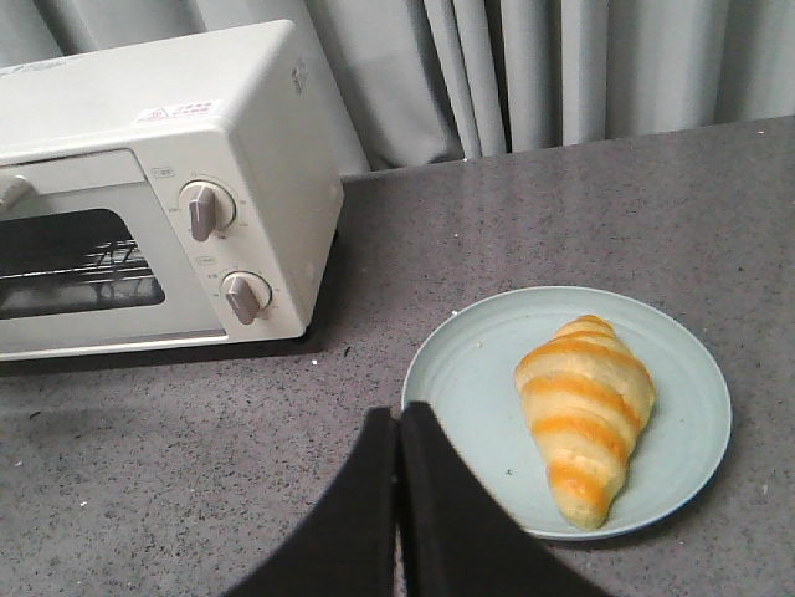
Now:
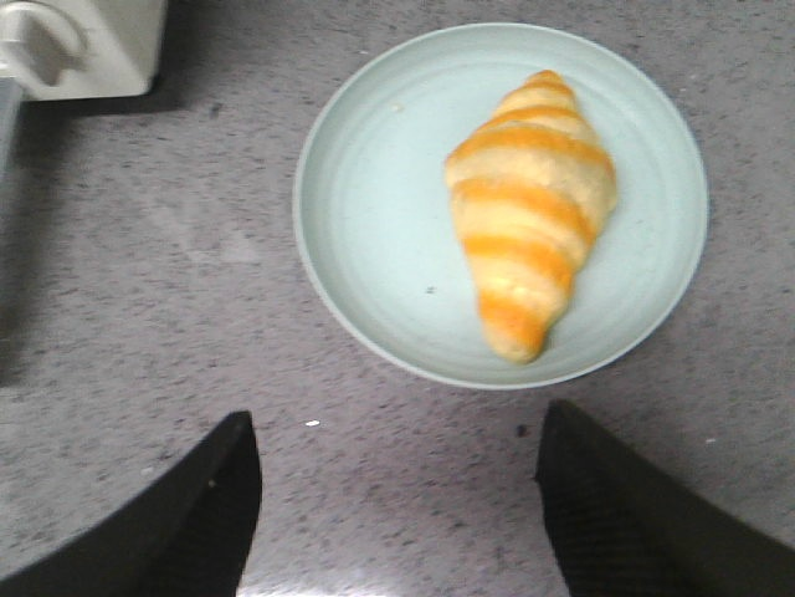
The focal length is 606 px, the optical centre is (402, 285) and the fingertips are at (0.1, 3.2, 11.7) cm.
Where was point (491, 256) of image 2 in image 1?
[553, 432]
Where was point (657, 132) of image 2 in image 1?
[684, 353]
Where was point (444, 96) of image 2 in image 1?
[513, 335]
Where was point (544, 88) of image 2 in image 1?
[587, 322]
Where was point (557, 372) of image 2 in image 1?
[620, 529]
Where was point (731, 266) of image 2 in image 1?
[771, 455]
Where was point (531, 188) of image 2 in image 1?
[579, 379]
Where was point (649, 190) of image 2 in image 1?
[685, 397]
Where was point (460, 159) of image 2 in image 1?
[524, 366]
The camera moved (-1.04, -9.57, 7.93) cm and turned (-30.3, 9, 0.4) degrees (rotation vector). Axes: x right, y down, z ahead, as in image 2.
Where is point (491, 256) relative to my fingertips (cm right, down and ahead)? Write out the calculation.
In image 1: (553, 432)
Lens distortion: small
With the camera's turn undone = (553, 432) rotated by (30.3, -9, -0.4) degrees = (454, 103)
Disparity in y = 103 − 256 = -153 px
Pixels from centre = 103 − 285 = -182 px
Depth = (focal length × move down − pixels from centre × move ahead) ÷ disparity = (606 × (-9.57) − (-182) × 7.93) ÷ (-153) = (-5799.42 − (-1443.26)) ÷ (-153) = -4356.16 ÷ (-153) = 28.5 cm
Right of the camera = (x − centre x) × depth ÷ focal length = (491 − 402) × 28.5 ÷ 606 = 4.2 cm
Down from the camera = (y − centre y) × depth ÷ focal length = (256 − 285) × 28.5 ÷ 606 = -1.4 cm
Offset = (right, down, depth) − fingertips = (4.2, -1.4, 28.5) − (0.1, 3.2, 11.7) = (4.1, -4.6, 16.8) cm
Between the fingers? no
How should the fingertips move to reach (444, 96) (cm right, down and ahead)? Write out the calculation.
In image 1: (513, 335)
Lens distortion: small
With the camera's turn undone = (513, 335) rotated by (30.3, -9, -0.4) degrees = (420, -4)
Disparity in y = -4 − 96 = -100 px
Pixels from centre = -4 − 285 = -289 px
Depth = (focal length × move down − pixels from centre × move ahead) ÷ disparity = (606 × (-9.57) − (-289) × 7.93) ÷ (-100) = (-5799.42 − (-2291.77)) ÷ (-100) = -3507.65 ÷ (-100) = 35.1 cm
Right of the camera = (x − centre x) × depth ÷ focal length = (444 − 402) × 35.1 ÷ 606 = 2.4 cm
Down from the camera = (y − centre y) × depth ÷ focal length = (96 − 285) × 35.1 ÷ 606 = -10.9 cm
Offset = (right, down, depth) − fingertips = (2.4, -10.9, 35.1) − (0.1, 3.2, 11.7) = (2.3, -14.1, 23.4) cm
Between the fingers? no
